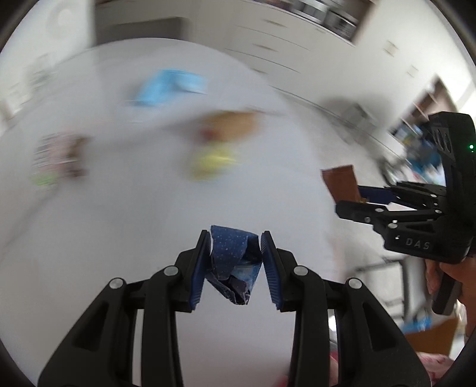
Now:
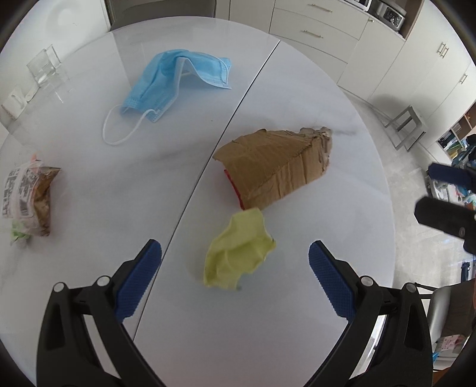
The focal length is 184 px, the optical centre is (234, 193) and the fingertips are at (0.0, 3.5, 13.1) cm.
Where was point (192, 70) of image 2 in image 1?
[182, 82]
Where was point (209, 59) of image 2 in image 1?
[193, 75]
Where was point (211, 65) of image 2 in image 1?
[195, 80]
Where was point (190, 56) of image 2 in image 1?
[180, 73]
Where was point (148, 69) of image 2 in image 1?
[150, 79]
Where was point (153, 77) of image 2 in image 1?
[155, 84]
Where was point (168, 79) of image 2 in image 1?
[165, 86]
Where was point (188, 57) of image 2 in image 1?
[178, 74]
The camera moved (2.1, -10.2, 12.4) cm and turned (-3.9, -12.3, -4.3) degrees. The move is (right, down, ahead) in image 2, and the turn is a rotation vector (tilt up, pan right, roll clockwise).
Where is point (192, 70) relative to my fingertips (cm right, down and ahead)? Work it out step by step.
In image 1: (182, 82)
Lens distortion: too large to triangulate
Depth ≈ 16.8 cm
Right of the camera ≈ -4.7 cm
Down from the camera ≈ -13.7 cm
From the fingertips = (right, down, depth) - fingertips = (-4.7, -13.7, 16.8) - (0.0, 3.5, 13.1) = (-4.7, -17.2, 3.7) cm
Between the fingers? no
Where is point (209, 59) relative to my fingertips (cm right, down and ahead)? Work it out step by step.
In image 1: (193, 75)
Lens distortion: too large to triangulate
Depth ≈ 17.6 cm
Right of the camera ≈ -2.9 cm
Down from the camera ≈ -16.1 cm
From the fingertips = (right, down, depth) - fingertips = (-2.9, -16.1, 17.6) - (0.0, 3.5, 13.1) = (-2.9, -19.6, 4.5) cm
Between the fingers? no
